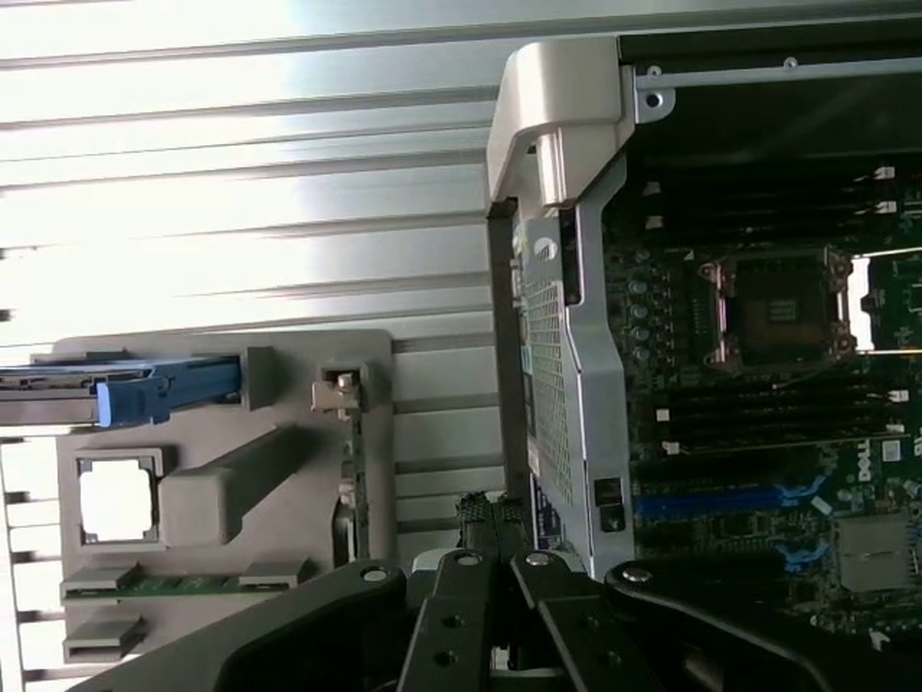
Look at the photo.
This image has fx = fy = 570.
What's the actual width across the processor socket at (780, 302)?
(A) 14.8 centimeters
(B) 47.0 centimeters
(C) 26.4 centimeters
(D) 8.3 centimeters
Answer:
D
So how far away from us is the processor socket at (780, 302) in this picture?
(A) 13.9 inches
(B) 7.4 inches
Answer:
A
